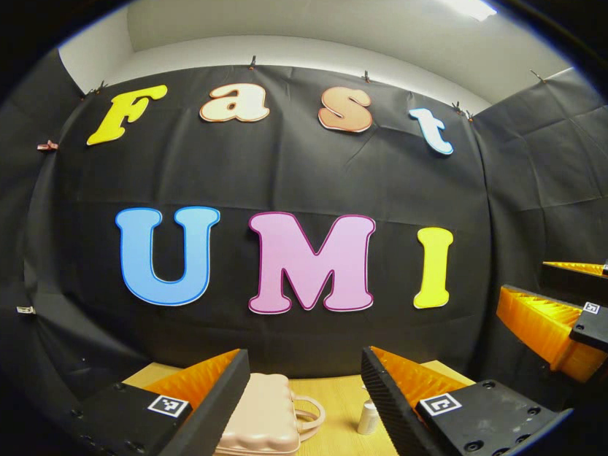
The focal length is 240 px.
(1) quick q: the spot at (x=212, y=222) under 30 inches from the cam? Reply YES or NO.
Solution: YES
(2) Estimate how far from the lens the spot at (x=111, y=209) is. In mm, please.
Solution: 583
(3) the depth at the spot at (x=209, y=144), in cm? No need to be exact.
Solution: 67
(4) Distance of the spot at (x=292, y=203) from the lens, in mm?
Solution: 673
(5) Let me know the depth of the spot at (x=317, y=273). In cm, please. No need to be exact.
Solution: 64
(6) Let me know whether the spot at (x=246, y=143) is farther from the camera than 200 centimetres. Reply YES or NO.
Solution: NO
